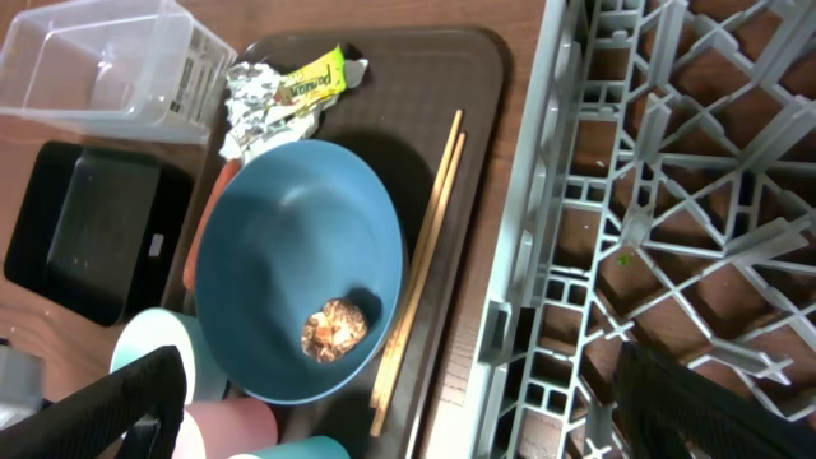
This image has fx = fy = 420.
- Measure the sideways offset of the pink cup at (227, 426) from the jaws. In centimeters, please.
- Just about 13.3 centimeters left.
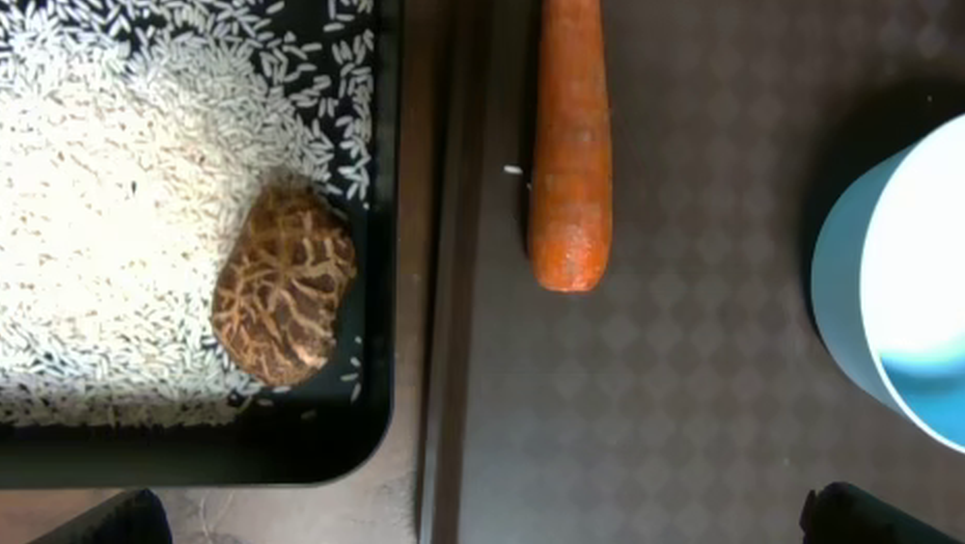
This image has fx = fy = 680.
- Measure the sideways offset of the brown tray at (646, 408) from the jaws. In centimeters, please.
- Just about 6.0 centimeters right.
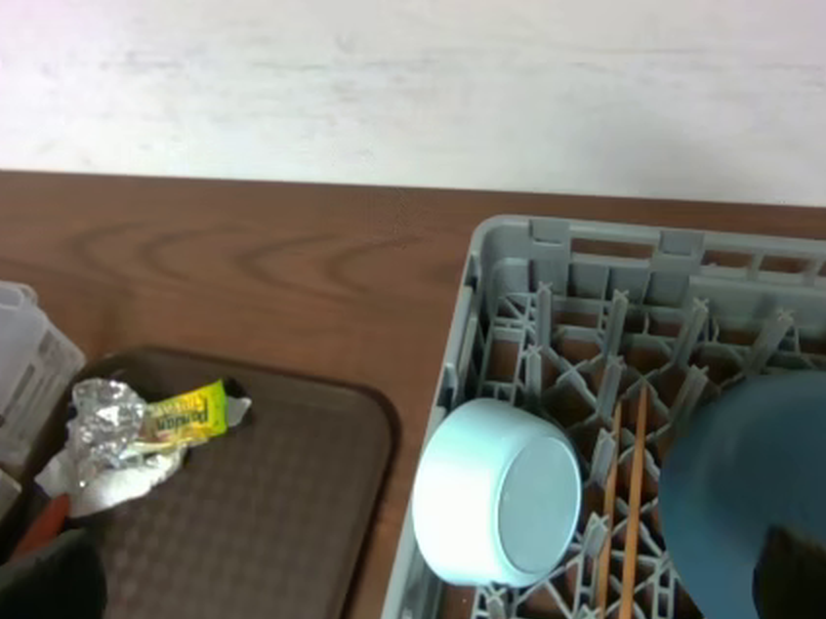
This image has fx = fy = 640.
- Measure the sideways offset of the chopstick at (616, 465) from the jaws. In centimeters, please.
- Just about 12.9 centimeters right.
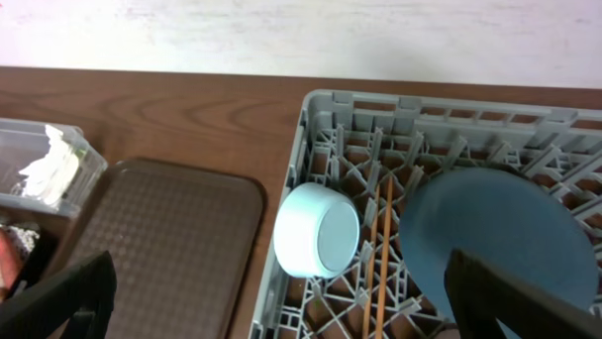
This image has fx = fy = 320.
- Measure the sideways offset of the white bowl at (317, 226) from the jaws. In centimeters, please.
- Just about 3.7 centimeters right.
